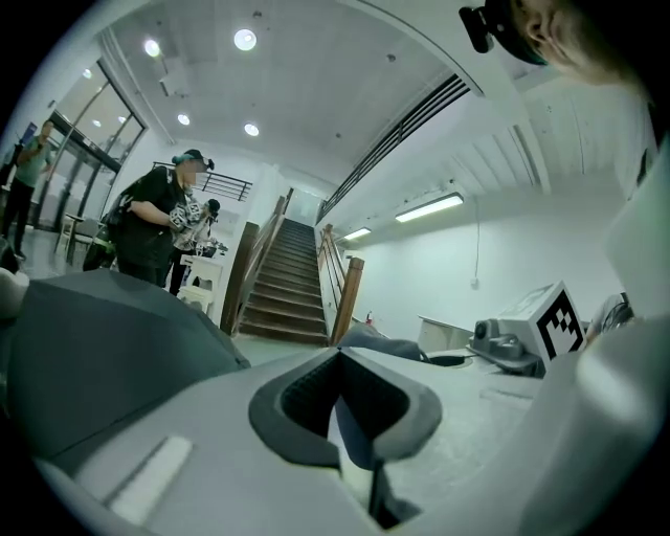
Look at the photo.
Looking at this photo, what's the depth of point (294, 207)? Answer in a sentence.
The distance between the lens and point (294, 207) is 6.42m.
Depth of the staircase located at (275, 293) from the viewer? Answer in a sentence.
The distance from the camera to the staircase located at (275, 293) is 2.41m.
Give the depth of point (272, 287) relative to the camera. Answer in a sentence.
Looking through the camera, point (272, 287) is about 2.47m away.
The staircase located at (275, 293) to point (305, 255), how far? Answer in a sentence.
Measured in 3D, the distance from the staircase located at (275, 293) to point (305, 255) is 1.58m.
